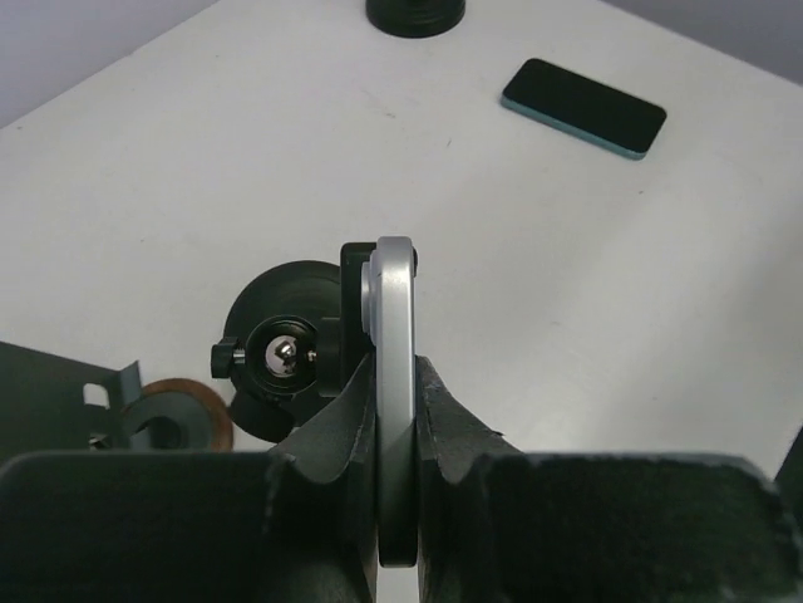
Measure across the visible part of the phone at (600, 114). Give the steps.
Actual span: about 14.3 cm
Edge pixels: (514, 79), (655, 137)
Span in pixels = sqrt((655 - 514)^2 + (137 - 79)^2) = 152 px
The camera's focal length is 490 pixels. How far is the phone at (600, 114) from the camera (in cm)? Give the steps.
Depth = focal length * actual span / span in pixels = 490 * 14.3 / 152 = 46.1 cm
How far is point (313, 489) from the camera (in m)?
0.043
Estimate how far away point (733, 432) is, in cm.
32.5
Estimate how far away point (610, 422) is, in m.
0.331
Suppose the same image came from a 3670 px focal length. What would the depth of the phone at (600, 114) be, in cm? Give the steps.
Depth = focal length * actual span / span in pixels = 3670 * 14.3 / 152 = 345.3 cm
